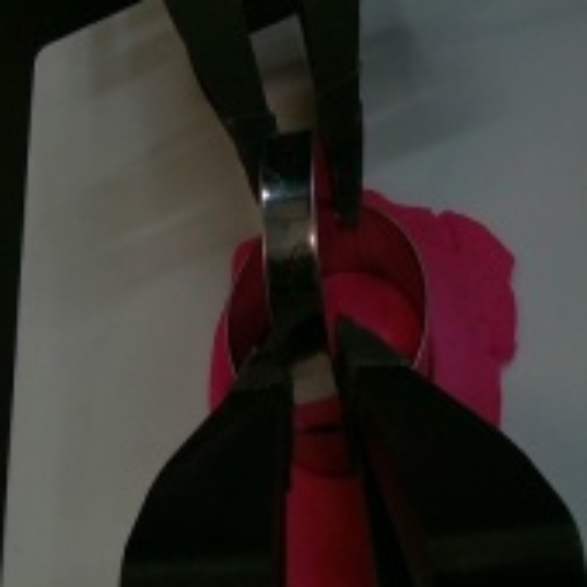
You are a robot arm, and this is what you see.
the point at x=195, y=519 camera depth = 78 millimetres
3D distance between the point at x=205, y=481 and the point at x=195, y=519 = 9 millimetres
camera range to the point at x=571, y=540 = 72 millimetres
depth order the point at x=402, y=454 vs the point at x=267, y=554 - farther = the point at x=402, y=454
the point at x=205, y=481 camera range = 87 millimetres
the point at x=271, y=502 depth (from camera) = 82 millimetres
